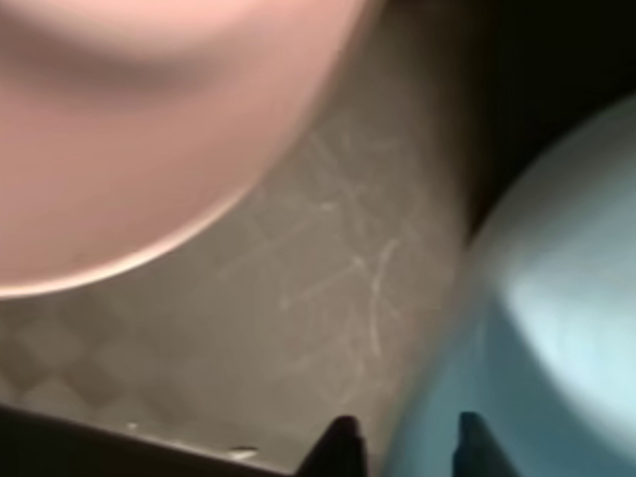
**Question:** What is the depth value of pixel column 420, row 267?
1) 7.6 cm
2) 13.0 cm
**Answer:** 2

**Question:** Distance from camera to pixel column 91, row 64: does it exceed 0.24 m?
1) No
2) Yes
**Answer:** 1

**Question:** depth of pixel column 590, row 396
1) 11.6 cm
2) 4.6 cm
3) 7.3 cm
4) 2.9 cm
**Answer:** 1

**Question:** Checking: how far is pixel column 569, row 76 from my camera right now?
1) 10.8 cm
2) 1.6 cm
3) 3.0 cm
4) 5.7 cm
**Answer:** 1

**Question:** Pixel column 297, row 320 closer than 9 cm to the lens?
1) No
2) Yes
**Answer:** 1

